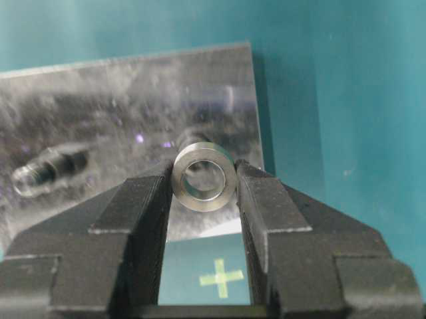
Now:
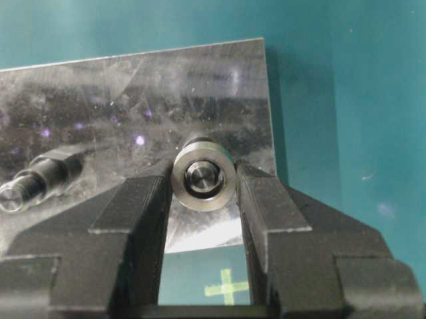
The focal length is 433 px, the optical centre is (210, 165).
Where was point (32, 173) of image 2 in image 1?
[44, 164]
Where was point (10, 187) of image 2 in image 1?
[26, 174]
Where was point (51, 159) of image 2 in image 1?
[60, 153]
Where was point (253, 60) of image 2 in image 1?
[241, 64]
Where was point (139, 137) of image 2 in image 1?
[139, 135]
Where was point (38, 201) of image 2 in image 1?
[48, 189]
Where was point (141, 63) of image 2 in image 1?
[140, 66]
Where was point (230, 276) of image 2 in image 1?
[223, 266]
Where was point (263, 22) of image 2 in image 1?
[251, 30]
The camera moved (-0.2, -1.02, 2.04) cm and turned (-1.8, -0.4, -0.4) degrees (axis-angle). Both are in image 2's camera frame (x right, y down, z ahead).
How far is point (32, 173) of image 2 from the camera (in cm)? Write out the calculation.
In image 1: (44, 164)
Lens distortion: small
Corrected for the turn = (44, 164) rotated by (1.8, 0.4, 0.4) degrees = (47, 149)
Shift in y = 149 - 173 = -24 px
Pixels from centre = 149 - 165 = -16 px
Depth = (focal length · move down - pixels from centre · move ahead) / shift = (433 · (-1.02) - (-16) · 2.04) / (-24) = (-441.66 - (-32.64)) / (-24) = -409.02 / (-24) = 17.0 cm
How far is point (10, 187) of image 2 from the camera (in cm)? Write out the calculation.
In image 1: (26, 174)
Lens distortion: small
Corrected for the turn = (26, 174) rotated by (1.8, 0.4, 0.4) degrees = (30, 159)
Shift in y = 159 - 187 = -28 px
Pixels from centre = 159 - 165 = -6 px
Depth = (focal length · move down - pixels from centre · move ahead) / shift = (433 · (-1.02) - (-6) · 2.04) / (-28) = (-441.66 - (-12.24)) / (-28) = -429.42 / (-28) = 15.3 cm
